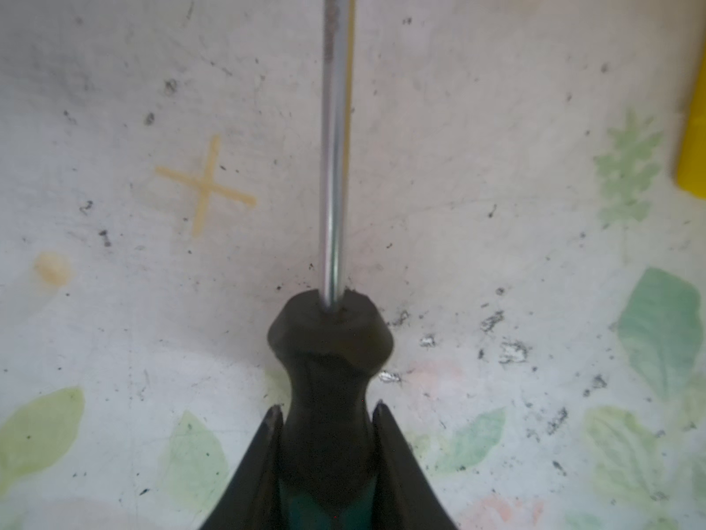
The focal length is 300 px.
Checking: how far is the spot at (298, 63) from the spot at (673, 286)? Answer in mm.
=> 150 millimeters
Please compute the straight-line distance between the spot at (156, 256) and the spot at (69, 198). Answer in mm.
=> 33 millimeters
Please tell me the depth of the spot at (595, 503) as seen from the camera. Answer in mm.
=> 141 millimeters
distance from camera to the spot at (673, 286)? Answer in mm.
=> 117 millimeters
Find the real distance, not the image one, between the spot at (131, 407) and the spot at (595, 503). Answer in mm.
=> 200 millimeters
From the camera, how far is the spot at (433, 441)? Answer in mm.
=> 126 millimeters
How far into the scene is the spot at (298, 63), counting from the camera? Answer in mm.
=> 88 millimeters
Need depth of the spot at (156, 256) from the camera. Answer in mm.
=> 98 millimeters
